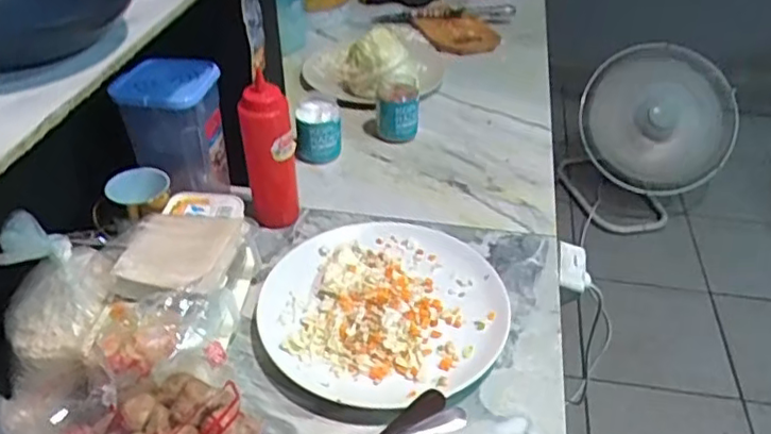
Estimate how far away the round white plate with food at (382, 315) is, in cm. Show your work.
Endpoints: (255, 315), (511, 315)
Physical span ≈ 28.3 cm
Span in pixels = 511 - 255 = 256 px
Focal length ≈ 660 px
Distance from the camera = focal length * physical span / span in pixels = 660 * 28.3 / 256 = 73.0 cm
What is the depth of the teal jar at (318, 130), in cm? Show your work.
Endpoints: (316, 95), (318, 165)
Physical span ≈ 10.1 cm
Span in pixels = sqrt((318 - 316)^2 + (165 - 95)^2) = 70 px
Distance from the camera = focal length * physical span / span in pixels = 660 * 10.1 / 70 = 95.2 cm
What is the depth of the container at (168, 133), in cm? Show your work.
Endpoints: (172, 58), (173, 193)
Physical span ≈ 16.2 cm
Span in pixels = sqrt((173 - 172)^2 + (193 - 58)^2) = 135 px
Distance from the camera = focal length * physical span / span in pixels = 660 * 16.2 / 135 = 79.2 cm
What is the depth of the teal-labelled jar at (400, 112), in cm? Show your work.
Endpoints: (398, 82), (398, 143)
Physical span ≈ 9.6 cm
Span in pixels = 143 - 82 = 61 px
Distance from the camera = focal length * physical span / span in pixels = 660 * 9.6 / 61 = 103.9 cm
